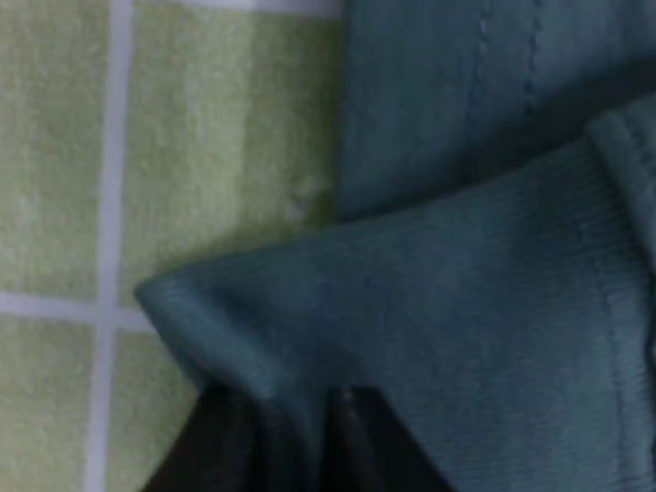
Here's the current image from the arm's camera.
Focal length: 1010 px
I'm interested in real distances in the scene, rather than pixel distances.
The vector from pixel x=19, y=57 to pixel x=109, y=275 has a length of 2.7 cm.
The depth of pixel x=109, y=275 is 11.8 cm.
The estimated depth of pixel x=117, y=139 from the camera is 11.4 cm.
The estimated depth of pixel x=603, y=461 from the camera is 12.1 cm.
